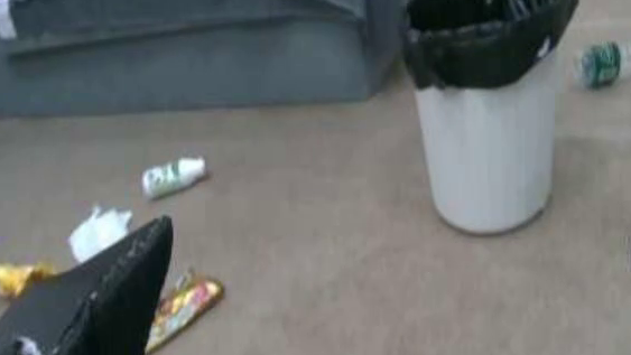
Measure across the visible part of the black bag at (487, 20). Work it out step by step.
True size ≈ 24.0 cm
Edges: (405, 22), (569, 19)
Apparent size = √((569 - 405)² + (22 - 19)²) = 164 px
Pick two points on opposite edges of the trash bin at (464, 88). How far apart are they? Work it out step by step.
True size ≈ 20.7 cm
Edges: (414, 81), (554, 102)
Apparent size = √((554 - 414)² + (102 - 81)²) = 142 px
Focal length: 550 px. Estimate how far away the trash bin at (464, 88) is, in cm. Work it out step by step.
Distance from the camera = focal length × true size / apparent size = 550 × 20.7 / 142 = 80.2 cm
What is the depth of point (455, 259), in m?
0.863
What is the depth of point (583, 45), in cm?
124.9
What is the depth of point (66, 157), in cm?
152.1
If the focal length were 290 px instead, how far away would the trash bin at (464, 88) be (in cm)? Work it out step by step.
Distance from the camera = focal length × true size / apparent size = 290 × 20.7 / 142 = 42.3 cm
